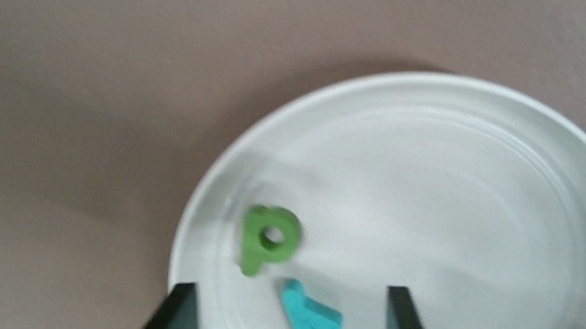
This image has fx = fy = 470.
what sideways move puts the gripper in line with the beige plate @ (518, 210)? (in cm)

9.4 cm right, approximately.

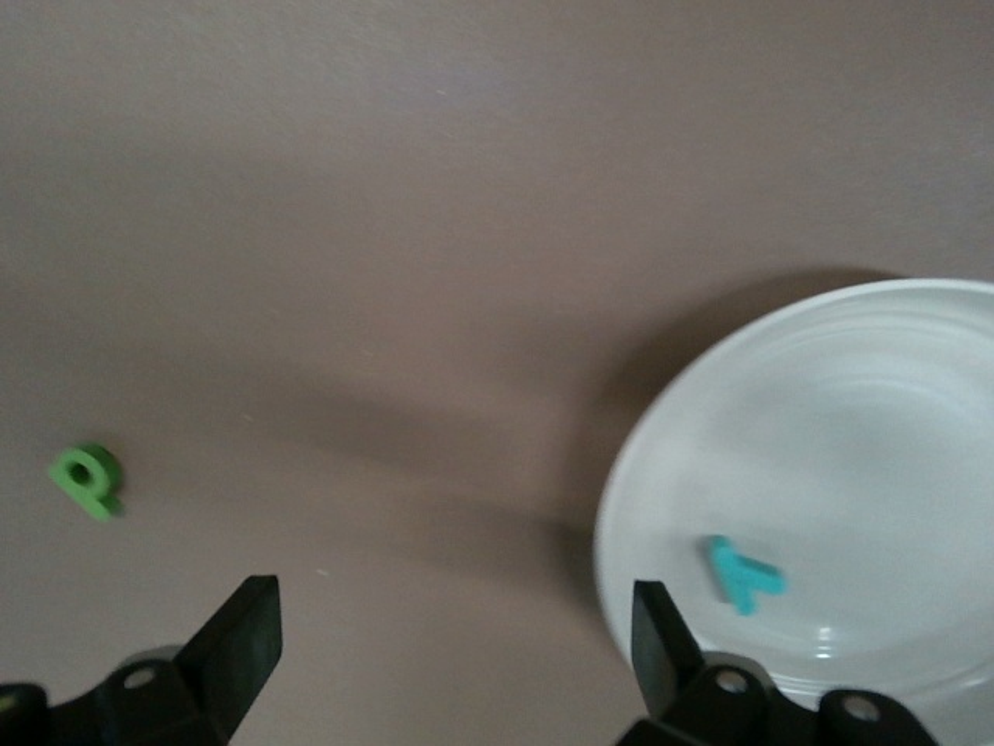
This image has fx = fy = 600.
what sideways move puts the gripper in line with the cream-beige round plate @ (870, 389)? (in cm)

14.6 cm right, approximately.

